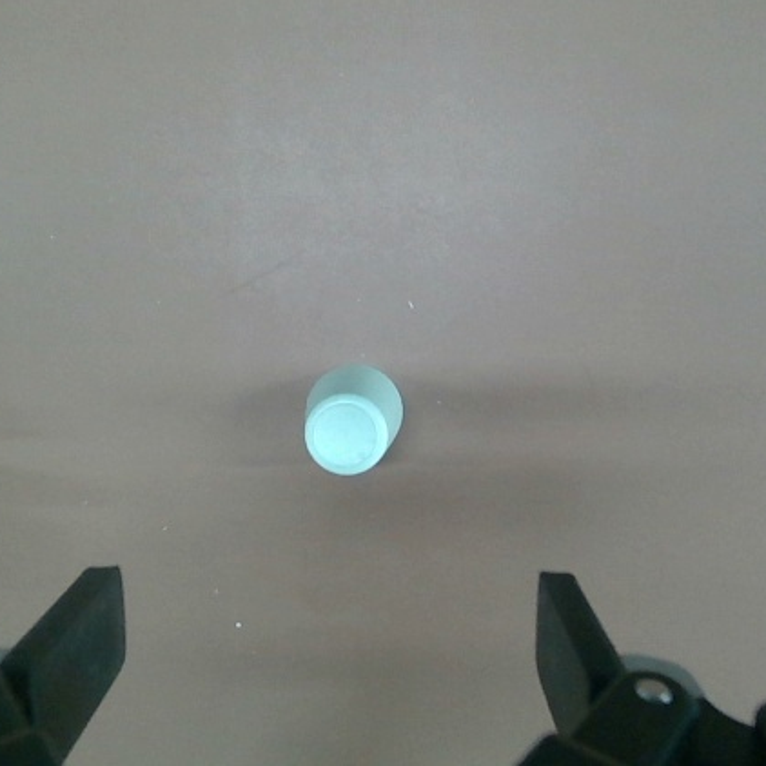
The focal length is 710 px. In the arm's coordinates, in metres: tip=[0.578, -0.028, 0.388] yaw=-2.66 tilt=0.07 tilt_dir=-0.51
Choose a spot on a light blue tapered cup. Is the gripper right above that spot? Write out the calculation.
Light blue tapered cup: at (353, 403)
Going straight down, the gripper lands at: (383, 383)
Gap right in the picture ~ -0.018 m
Gap up in the picture ~ -0.005 m
Picture right, in the arm's axes = (cos(yaw), sin(yaw)) = (cos(-2.66), sin(-2.66)) = (-0.886, -0.463)
Picture up, in the arm's axes = (-sin(yaw), cos(yaw)) = (0.463, -0.886)
Move = gap right * picture right + gap up * picture up = -0.018 * (-0.886, -0.463) + (-0.005) * (0.463, -0.886) = (0.014, 0.013) m
Target = tip + move = (0.578, -0.028) + (0.014, 0.013) = (0.592, -0.015) m
Length of the move = sqrt(0.014**2 + 0.013**2) = 0.019 m
Lined up (within 0.02 m)? 0.019 < 0.02, so yes
